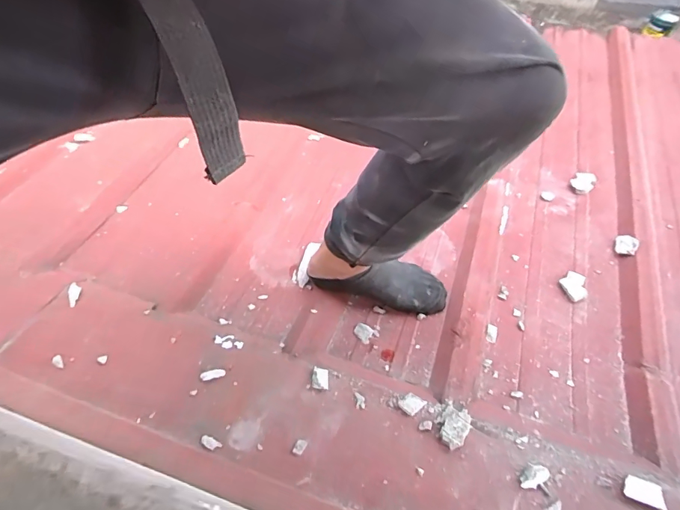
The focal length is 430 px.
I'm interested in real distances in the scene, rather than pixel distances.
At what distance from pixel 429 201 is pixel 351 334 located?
1.071 feet

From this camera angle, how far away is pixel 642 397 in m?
0.666

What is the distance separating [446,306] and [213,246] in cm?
48.7

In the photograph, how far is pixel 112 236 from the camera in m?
0.897

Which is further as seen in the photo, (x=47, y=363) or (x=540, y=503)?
(x=47, y=363)

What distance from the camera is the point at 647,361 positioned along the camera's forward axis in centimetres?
71.1

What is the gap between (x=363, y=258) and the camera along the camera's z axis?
0.644m

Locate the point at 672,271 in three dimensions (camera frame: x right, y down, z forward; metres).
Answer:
(0.655, 0.033, 0.841)

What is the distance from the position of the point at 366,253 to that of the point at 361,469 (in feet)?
0.966

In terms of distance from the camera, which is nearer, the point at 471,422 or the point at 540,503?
the point at 540,503

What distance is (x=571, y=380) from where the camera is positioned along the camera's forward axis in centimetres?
68.0

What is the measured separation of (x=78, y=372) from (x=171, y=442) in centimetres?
19.1

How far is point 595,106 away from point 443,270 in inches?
32.39

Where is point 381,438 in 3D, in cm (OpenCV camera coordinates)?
(5.7, 25.6, 59.6)

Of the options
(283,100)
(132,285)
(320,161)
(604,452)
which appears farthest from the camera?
(320,161)

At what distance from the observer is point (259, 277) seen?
833 mm

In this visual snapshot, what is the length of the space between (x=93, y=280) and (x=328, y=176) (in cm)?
54.0

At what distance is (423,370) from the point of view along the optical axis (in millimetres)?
689

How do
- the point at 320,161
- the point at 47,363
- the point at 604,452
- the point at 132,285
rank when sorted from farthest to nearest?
the point at 320,161 → the point at 132,285 → the point at 47,363 → the point at 604,452

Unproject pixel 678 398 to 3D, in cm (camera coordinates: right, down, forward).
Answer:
(52.9, 22.5, 66.8)

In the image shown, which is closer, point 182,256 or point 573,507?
point 573,507

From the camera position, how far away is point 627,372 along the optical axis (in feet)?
2.296

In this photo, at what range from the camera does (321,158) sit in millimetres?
1037
